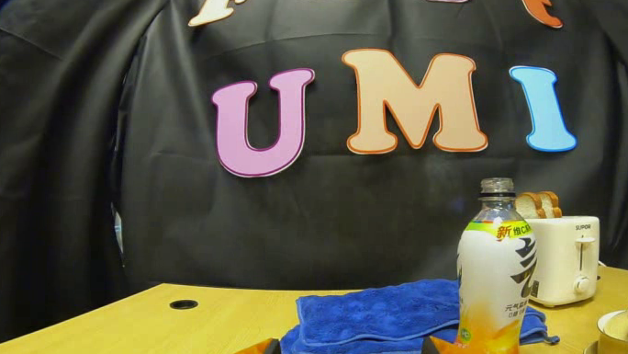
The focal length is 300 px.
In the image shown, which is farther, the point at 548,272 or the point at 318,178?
the point at 318,178

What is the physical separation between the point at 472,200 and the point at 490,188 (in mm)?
567

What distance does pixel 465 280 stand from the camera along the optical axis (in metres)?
0.184

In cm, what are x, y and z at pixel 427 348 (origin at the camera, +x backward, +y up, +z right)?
(-11.1, -9.3, 5.3)

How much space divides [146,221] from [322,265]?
19.02 inches

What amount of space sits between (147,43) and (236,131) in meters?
0.557

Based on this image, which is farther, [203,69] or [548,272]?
[203,69]

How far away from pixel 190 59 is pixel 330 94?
542 millimetres

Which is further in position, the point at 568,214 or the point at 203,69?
the point at 203,69

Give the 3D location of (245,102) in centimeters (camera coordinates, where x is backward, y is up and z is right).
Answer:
(-81.4, 24.5, -20.1)

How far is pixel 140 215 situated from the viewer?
0.677m

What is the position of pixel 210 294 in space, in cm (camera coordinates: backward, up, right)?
(-54.5, -26.8, -22.5)

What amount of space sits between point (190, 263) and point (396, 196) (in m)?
0.569

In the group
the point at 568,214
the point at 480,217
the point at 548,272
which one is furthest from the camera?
the point at 568,214

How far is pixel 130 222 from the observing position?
26.25 inches

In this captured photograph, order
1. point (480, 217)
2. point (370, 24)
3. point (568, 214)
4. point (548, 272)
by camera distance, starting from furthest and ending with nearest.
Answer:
point (370, 24)
point (568, 214)
point (548, 272)
point (480, 217)

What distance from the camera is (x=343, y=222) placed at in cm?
71.2

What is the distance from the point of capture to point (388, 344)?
10.80 inches

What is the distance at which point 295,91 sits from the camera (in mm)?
779

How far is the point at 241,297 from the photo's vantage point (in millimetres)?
529

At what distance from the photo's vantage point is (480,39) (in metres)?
0.742

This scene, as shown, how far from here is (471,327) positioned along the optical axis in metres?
0.172

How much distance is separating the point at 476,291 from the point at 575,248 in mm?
358
